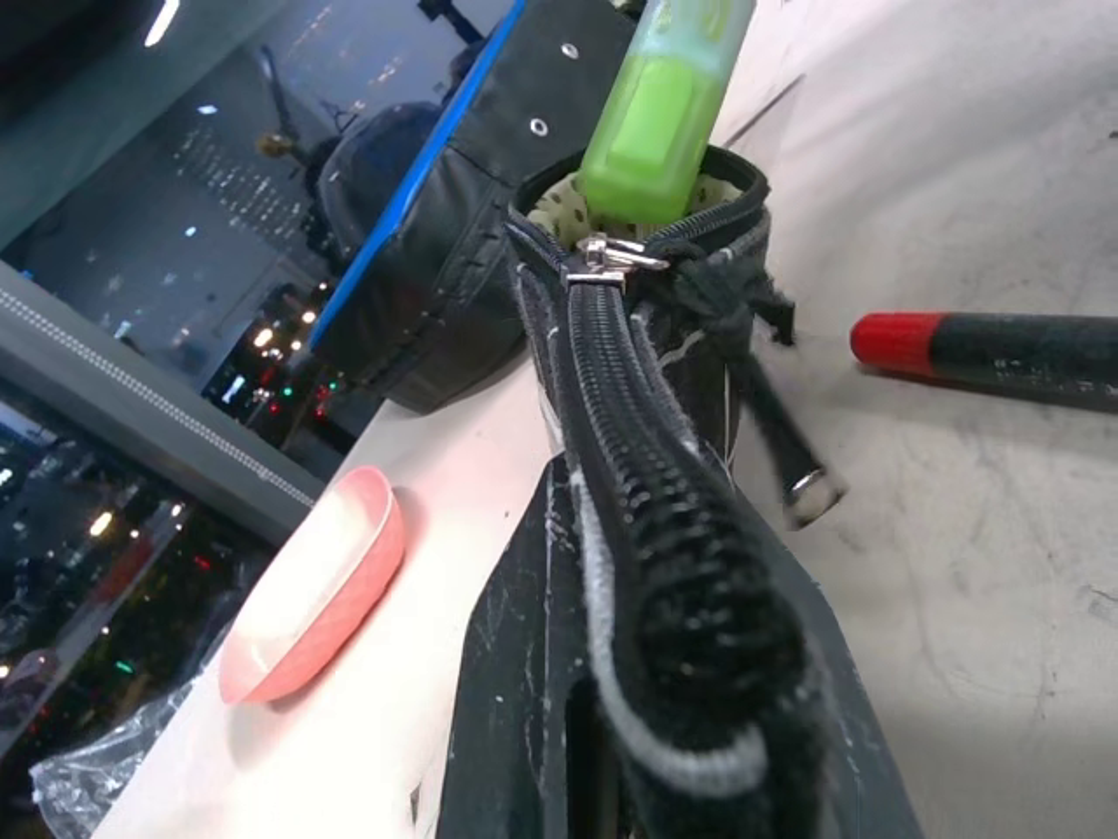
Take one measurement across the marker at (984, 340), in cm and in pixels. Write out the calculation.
Real size ≈ 1.7 cm
Opposite edges: (983, 385), (985, 315)
Size in pixels = √((985 - 983)² + (385 - 315)²) = 70 px
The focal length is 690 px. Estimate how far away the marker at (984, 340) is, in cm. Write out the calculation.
Distance from the camera = focal length × real size / size in pixels = 690 × 1.7 / 70 = 16.8 cm
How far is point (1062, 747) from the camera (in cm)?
11.5
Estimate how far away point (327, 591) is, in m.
0.435
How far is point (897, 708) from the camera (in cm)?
13.9
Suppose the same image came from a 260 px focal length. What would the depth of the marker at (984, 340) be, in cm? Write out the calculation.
Distance from the camera = focal length × real size / size in pixels = 260 × 1.7 / 70 = 6.3 cm
